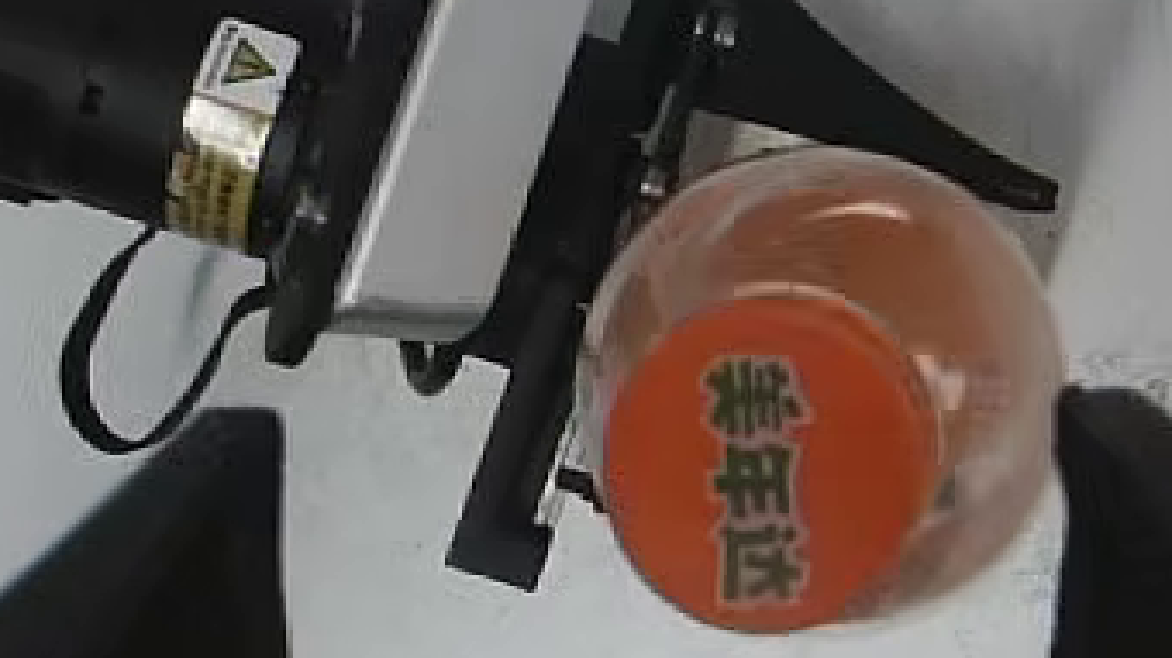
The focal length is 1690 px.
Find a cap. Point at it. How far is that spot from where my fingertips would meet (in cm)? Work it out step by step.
Where the fingertips would meet: at (671, 534), depth ~ 12.1 cm
Cap: at (773, 425), depth ~ 15.3 cm
Forward = object depth - fingertip depth = 15.3 - 12.1 = 3.2 cm
Right of the fingertips ~ 0.9 cm
Down from the fingertips ~ -0.3 cm
Straight-line distance = sqrt(forward**2 + right**2 + down**2) = sqrt(3.2**2 + 0.9**2 + (-0.3)**2) = 3.3 cm
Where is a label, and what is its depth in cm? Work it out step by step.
Location: (246, 70)
Opposite edges: (199, 236), (255, 30)
Span in pixels = sqrt((255 - 199)**2 + (236 - 30)**2) = 213 px
Real span ~ 4.1 cm
Depth = focal length * real span / span in pixels = 1690 * 4.1 / 213 = 32.5 cm
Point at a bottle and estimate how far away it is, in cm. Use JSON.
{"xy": [822, 356], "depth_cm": 15.4}
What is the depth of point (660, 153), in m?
0.32
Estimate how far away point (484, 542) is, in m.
0.33
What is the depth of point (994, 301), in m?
0.21
